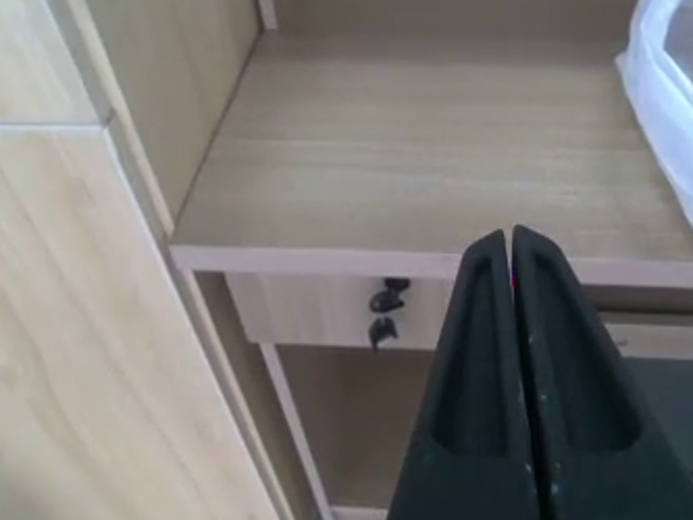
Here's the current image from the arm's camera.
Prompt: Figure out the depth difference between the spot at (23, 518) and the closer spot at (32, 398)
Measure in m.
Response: 0.204

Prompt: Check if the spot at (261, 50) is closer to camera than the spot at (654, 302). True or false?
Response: False.

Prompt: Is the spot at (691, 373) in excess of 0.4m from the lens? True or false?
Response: True.

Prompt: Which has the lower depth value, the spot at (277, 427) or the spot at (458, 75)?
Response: spot at (458, 75)

